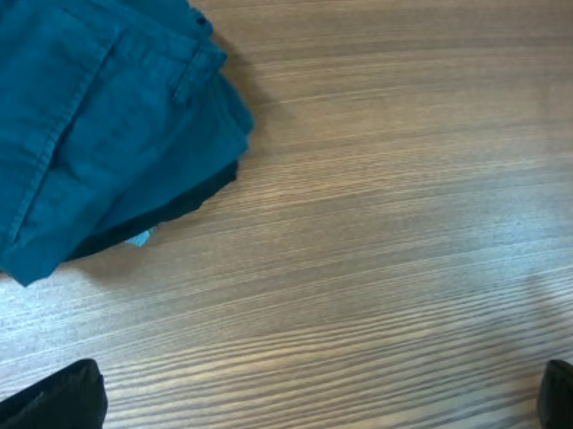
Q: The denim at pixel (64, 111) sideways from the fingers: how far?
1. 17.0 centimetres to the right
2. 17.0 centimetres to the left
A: 2
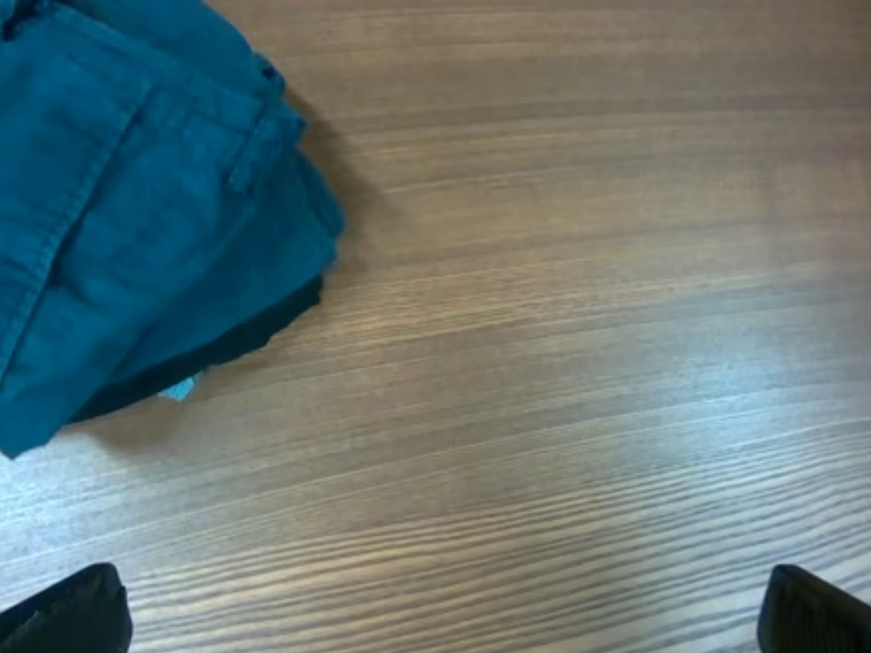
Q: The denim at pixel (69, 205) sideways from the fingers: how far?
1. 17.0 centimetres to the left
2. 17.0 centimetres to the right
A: 1
